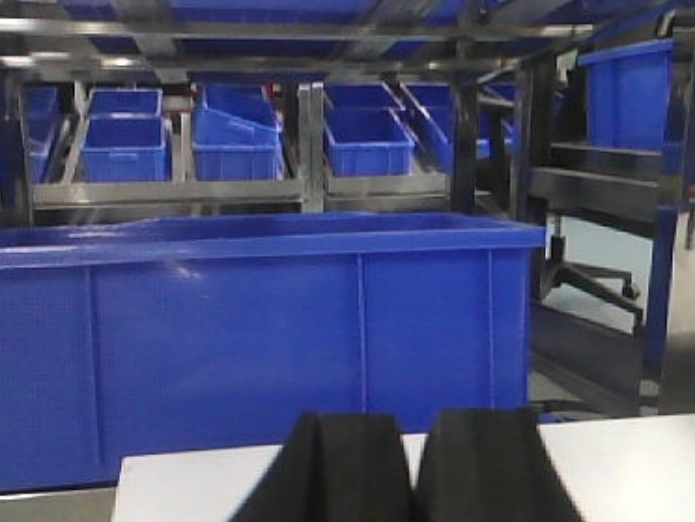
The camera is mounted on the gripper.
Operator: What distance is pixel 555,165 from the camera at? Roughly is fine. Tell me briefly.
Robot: Around 134 cm.
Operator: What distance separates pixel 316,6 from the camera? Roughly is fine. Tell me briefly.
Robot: Estimated at 101 cm.
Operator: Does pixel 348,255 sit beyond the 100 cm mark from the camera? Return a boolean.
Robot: False
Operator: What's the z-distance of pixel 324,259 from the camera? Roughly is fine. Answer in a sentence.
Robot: The camera is 68 cm from pixel 324,259.
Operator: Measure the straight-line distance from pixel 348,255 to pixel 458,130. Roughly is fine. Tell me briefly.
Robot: About 75 cm.
